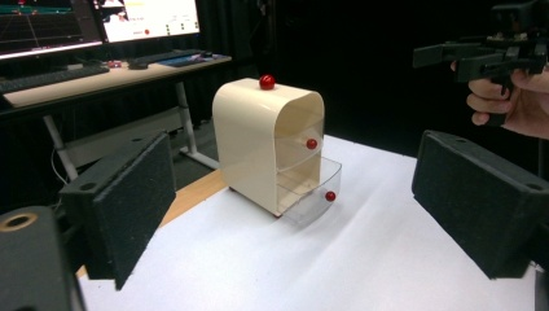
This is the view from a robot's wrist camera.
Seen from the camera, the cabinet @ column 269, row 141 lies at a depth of 0.427 m.
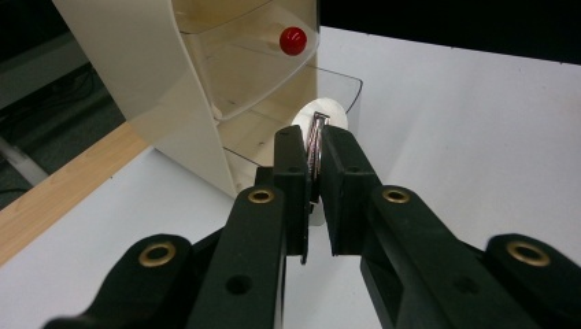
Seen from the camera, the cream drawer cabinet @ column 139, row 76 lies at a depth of 0.215 m.
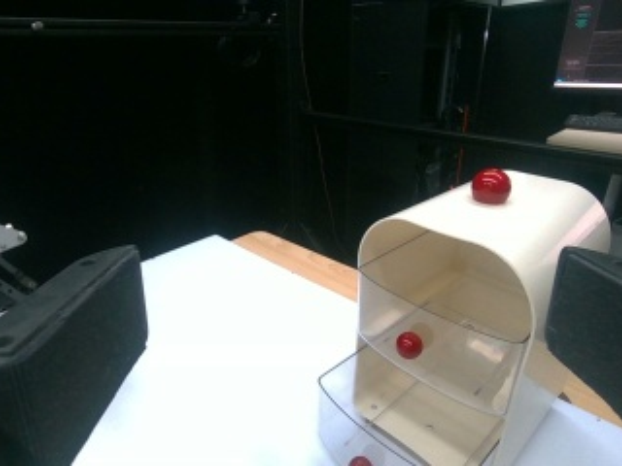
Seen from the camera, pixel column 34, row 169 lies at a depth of 1.080 m.
